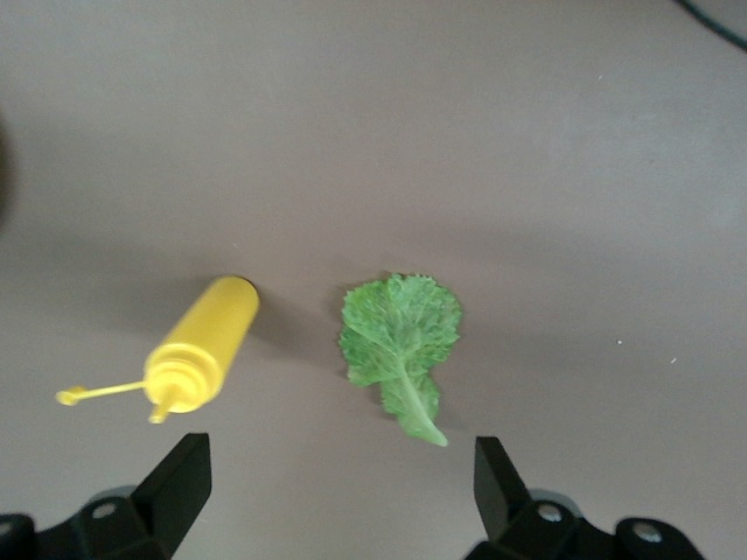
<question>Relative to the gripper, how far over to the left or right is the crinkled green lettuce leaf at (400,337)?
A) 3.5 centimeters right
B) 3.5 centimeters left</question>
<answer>A) 3.5 centimeters right</answer>
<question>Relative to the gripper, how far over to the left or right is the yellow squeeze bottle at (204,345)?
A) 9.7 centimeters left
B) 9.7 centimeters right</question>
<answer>A) 9.7 centimeters left</answer>
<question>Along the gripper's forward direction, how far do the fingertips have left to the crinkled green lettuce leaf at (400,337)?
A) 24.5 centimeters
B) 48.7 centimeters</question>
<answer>A) 24.5 centimeters</answer>
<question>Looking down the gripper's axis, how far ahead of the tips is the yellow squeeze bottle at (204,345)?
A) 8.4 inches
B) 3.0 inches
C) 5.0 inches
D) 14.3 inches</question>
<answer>C) 5.0 inches</answer>
